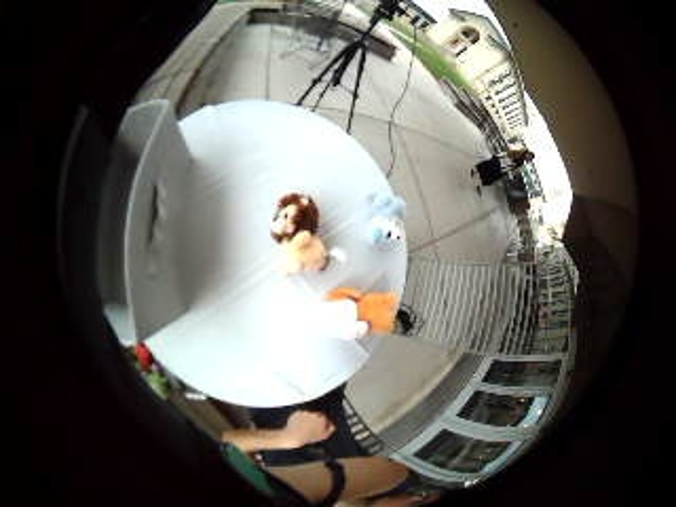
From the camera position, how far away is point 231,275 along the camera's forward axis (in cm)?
27.0

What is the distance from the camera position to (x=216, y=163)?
0.274m

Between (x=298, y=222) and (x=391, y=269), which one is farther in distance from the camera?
(x=391, y=269)

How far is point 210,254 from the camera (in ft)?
0.844

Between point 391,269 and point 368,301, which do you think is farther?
point 391,269

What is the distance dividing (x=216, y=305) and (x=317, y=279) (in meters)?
0.220

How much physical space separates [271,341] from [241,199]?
0.995 feet

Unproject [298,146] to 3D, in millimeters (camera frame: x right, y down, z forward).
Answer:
(-113, -248, 358)

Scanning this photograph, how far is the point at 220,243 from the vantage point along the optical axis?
26.9 cm

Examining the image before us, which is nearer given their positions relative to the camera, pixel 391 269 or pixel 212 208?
pixel 212 208

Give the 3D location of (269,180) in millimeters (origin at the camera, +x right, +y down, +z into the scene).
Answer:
(-165, -143, 323)

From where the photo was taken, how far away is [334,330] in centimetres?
27.4

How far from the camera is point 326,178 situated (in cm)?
37.8

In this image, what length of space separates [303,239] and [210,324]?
0.262 m

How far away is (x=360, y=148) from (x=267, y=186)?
289mm

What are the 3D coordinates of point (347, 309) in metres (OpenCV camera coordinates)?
(0.008, 0.123, 0.286)

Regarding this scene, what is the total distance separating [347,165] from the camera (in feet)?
1.330

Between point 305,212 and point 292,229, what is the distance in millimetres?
39

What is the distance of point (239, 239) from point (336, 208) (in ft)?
0.749

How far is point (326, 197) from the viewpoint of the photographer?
37.2cm

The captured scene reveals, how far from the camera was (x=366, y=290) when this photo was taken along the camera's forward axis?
38.4 cm
